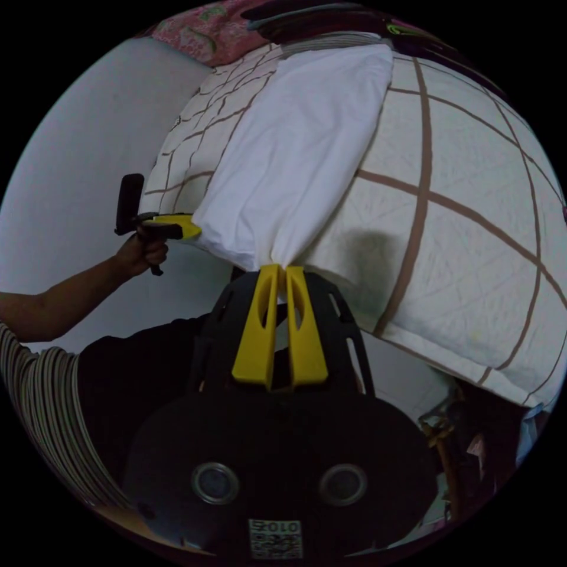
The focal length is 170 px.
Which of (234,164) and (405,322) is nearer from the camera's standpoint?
(405,322)

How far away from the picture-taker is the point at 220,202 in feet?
0.95

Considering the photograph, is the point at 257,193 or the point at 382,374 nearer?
the point at 257,193

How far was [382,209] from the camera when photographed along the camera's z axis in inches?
7.61

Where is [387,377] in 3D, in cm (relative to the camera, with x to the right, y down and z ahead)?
(79.1, 66.8, 102.3)

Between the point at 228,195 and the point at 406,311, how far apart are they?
363mm

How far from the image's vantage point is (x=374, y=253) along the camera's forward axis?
0.681 feet

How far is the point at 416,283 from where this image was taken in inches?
7.02

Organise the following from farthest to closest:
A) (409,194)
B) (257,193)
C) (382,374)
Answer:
(382,374)
(257,193)
(409,194)

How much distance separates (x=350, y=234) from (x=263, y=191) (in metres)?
0.15

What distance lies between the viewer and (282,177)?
229mm

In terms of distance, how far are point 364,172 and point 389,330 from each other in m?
0.25

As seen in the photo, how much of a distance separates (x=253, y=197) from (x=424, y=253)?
10.78 inches

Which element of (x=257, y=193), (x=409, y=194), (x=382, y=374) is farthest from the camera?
(x=382, y=374)

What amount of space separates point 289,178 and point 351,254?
15.2 cm

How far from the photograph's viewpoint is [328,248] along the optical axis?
0.24m

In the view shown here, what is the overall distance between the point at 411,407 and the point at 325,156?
5.634ft

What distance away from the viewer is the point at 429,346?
0.637ft

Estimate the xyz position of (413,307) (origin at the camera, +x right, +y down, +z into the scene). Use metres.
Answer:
(0.175, 0.024, 0.186)

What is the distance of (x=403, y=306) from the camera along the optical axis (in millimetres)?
195

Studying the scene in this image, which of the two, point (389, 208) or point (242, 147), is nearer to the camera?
point (389, 208)

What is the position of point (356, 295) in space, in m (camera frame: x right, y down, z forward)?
(0.109, 0.008, 0.237)

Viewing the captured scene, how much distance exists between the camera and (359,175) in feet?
0.66
